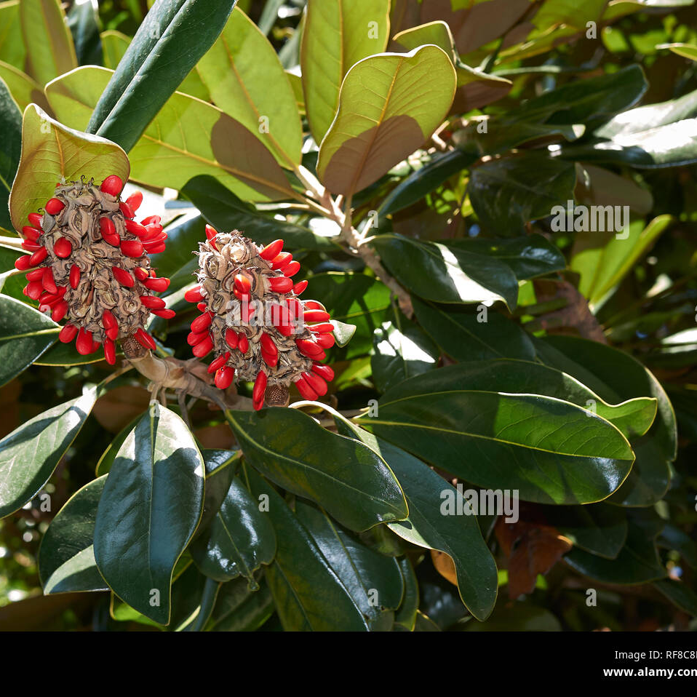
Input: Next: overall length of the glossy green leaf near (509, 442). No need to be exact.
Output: 147 millimeters.
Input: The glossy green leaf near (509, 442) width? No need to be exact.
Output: 51 millimeters.
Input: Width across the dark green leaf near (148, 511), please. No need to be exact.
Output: 48 millimeters.
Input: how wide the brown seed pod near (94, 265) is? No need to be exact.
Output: 66 millimeters.
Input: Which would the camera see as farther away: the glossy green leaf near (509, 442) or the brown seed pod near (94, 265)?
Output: The glossy green leaf.
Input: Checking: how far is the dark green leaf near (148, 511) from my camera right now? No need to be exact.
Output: 464 millimeters.
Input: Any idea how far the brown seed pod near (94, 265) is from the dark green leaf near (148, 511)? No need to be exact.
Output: 121 millimeters.
